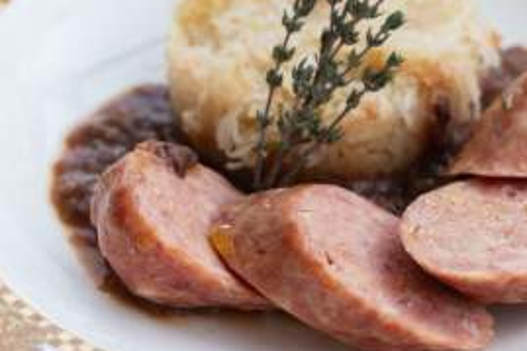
the sliced sausage at (347, 273), width
Answer: around 3.2 centimeters
Please report the distance between the lens and the thyme sprig at (337, 40).
Answer: around 69.9 centimeters
Report the depth value at the sauerkraut mound at (251, 30).
Answer: around 70.3 centimeters
Tell me how long the sliced sausage at (347, 273) is, end to end.
Answer: around 6.5 centimeters
Guess how far the sliced sausage at (347, 273) is from the lens.
Answer: around 61.4 centimeters
